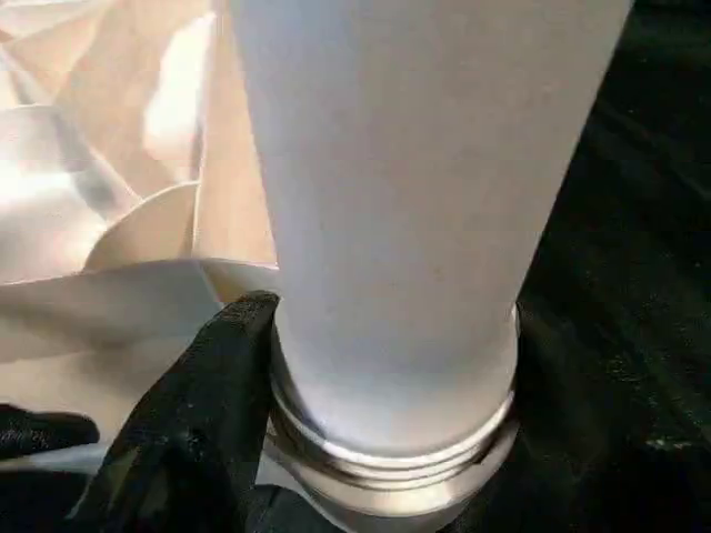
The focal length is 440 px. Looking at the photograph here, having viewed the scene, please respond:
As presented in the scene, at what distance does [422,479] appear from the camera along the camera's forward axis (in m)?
0.082

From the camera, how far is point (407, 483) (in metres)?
0.082

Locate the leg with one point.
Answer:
[412, 167]
